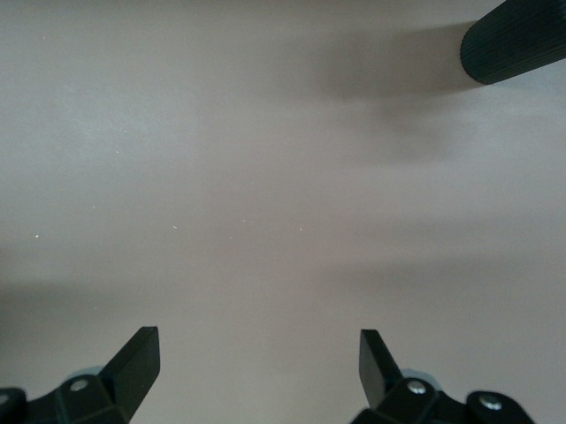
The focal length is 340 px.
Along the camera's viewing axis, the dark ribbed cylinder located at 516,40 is 0.397 metres out.
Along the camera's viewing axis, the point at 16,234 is 0.540 metres out.
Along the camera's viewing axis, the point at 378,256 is 0.558 metres out.
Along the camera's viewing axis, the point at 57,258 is 0.548 metres out.
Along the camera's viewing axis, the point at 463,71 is 0.516 metres out.
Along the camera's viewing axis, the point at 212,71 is 0.508 metres out.
